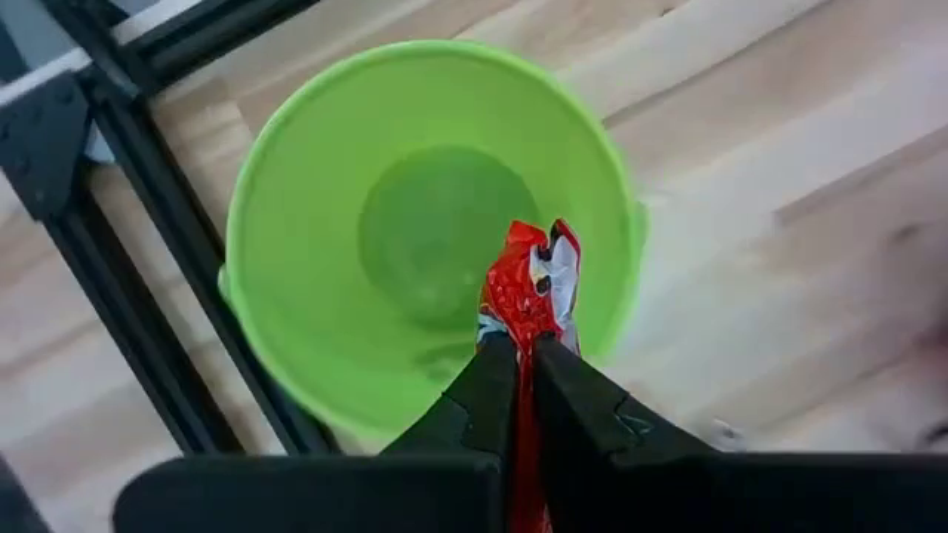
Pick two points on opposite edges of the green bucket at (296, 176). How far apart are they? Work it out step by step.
Real size ≈ 14.9 cm
Opposite edges: (227, 301), (621, 158)
Size in pixels = sqrt((621 - 227)^2 + (301 - 158)^2) = 419 px
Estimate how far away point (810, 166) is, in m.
0.28
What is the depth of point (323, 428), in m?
0.29
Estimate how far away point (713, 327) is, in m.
0.29
